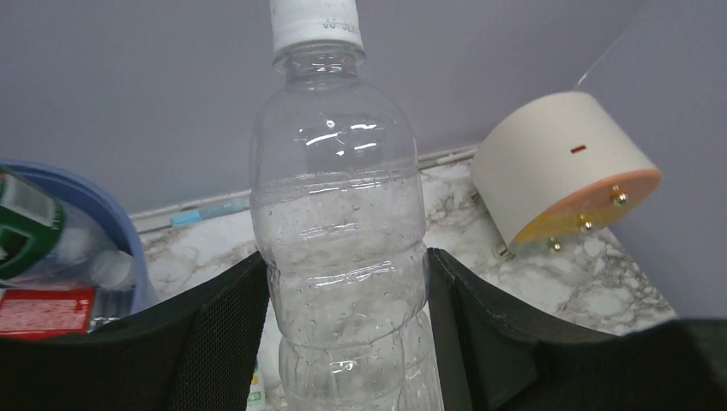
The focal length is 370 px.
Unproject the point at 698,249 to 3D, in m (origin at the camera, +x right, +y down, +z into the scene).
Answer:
(0.626, 0.074, 0.694)

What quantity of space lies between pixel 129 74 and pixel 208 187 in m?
0.238

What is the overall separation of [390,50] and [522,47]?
268 mm

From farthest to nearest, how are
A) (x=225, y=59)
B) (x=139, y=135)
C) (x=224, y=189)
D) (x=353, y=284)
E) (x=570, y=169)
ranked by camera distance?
(x=224, y=189), (x=570, y=169), (x=139, y=135), (x=225, y=59), (x=353, y=284)

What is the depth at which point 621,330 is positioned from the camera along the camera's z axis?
2.179 feet

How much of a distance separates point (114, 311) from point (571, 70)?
0.864 m

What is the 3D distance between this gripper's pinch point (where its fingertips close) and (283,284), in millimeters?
32

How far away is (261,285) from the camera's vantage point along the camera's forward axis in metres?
0.128

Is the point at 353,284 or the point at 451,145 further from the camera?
the point at 451,145

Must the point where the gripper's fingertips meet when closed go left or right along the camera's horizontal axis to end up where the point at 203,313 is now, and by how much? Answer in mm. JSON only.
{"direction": "left", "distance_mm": 30}

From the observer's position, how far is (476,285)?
10.1 cm

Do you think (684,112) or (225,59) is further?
(684,112)

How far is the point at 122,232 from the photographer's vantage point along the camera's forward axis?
0.297 metres

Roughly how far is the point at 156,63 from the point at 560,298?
716 mm

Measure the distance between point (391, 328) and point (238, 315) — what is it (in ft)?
0.171

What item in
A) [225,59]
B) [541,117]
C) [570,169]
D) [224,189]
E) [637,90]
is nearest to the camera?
[225,59]

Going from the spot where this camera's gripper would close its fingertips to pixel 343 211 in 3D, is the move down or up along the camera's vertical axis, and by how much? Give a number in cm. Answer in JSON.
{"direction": "up", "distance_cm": 1.8}

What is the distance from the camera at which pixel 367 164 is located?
122 mm

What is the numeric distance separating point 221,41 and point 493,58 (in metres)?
0.435

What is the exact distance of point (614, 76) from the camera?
75.8 centimetres

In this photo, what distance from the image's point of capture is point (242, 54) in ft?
1.401

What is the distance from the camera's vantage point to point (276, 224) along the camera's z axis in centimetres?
12.2

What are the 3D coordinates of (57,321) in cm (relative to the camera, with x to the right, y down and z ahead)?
(-22.1, 7.9, 26.2)

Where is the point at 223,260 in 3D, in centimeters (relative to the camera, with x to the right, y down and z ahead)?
(-22.2, 7.8, 57.2)

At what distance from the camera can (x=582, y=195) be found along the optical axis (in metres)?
0.504

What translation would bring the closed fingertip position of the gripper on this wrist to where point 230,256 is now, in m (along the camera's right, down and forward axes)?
(-0.206, 0.054, 0.429)

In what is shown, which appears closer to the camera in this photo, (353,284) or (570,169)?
(353,284)
